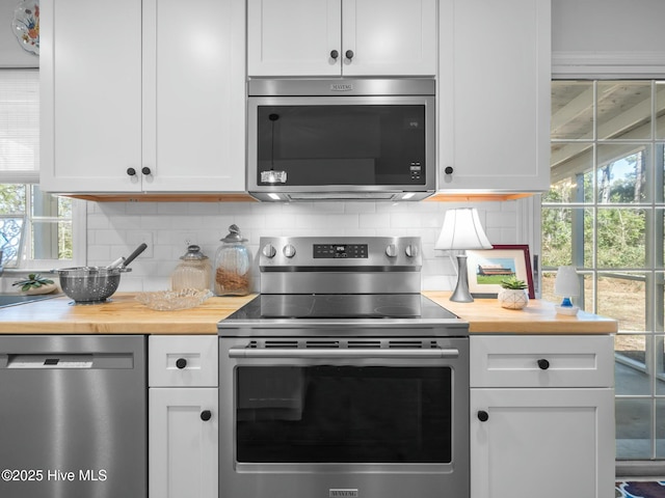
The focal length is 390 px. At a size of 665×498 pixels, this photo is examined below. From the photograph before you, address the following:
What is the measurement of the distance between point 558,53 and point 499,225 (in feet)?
3.06

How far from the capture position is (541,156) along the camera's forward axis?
1715mm

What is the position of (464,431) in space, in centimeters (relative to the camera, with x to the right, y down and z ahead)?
(47, 65, 140)

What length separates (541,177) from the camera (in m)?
1.72

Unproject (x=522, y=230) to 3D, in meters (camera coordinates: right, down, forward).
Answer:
(0.99, -0.10, 2.07)

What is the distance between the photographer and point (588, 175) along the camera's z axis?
2074 mm

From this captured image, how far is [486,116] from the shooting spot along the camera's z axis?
1715mm

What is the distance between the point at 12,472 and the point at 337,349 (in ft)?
3.99

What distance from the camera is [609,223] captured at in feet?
6.78

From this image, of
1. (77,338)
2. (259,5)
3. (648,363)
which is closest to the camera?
(77,338)

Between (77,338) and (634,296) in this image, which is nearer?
(77,338)

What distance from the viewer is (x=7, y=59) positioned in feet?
6.82

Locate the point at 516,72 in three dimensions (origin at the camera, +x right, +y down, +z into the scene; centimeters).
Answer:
(80, -77, 172)

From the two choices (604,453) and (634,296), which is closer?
(604,453)

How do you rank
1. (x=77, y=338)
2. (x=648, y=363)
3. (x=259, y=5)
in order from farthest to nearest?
(x=648, y=363) → (x=259, y=5) → (x=77, y=338)

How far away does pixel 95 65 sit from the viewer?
5.62ft

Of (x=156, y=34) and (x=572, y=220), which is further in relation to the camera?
(x=572, y=220)

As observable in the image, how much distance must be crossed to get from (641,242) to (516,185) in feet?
3.02

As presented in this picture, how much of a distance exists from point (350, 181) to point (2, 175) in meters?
1.87

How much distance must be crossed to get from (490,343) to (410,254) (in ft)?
2.11

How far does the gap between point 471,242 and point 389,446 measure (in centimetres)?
92

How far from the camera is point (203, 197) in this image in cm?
198

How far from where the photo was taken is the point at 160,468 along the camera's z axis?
1392 millimetres
